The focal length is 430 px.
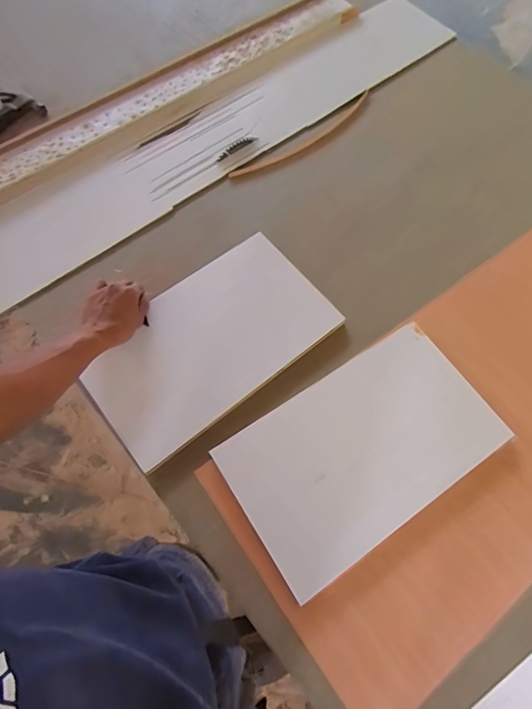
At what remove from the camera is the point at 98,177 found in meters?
0.847

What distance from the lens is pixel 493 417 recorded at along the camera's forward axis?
2.076 ft

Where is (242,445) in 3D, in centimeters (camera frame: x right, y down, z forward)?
(-3.4, 13.5, 64.1)

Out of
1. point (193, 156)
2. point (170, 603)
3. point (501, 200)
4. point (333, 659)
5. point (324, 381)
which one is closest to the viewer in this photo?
point (170, 603)

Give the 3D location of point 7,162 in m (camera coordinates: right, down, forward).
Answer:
(-0.494, -0.370, 0.835)

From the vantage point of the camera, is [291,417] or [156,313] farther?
[156,313]

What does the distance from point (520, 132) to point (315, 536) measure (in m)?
0.879

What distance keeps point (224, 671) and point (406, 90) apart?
110.7 centimetres

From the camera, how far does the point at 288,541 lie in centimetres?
60.1

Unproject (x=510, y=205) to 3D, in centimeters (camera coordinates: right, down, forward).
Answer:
(46.8, -28.6, 78.5)

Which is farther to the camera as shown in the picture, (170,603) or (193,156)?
(193,156)

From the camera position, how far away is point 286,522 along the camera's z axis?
2.000 ft

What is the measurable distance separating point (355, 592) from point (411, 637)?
85 millimetres

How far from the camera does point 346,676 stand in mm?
540

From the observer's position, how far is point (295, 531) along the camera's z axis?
60.4 centimetres

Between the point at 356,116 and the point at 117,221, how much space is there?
55.6 centimetres

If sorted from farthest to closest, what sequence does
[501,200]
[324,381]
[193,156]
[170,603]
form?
[193,156] > [501,200] > [324,381] > [170,603]

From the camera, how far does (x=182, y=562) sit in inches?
21.43

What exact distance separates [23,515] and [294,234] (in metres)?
1.168

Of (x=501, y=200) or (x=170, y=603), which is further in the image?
(x=501, y=200)

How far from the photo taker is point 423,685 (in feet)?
1.723

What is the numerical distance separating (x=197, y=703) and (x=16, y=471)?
1220mm

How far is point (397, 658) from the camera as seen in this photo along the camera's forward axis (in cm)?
54.1
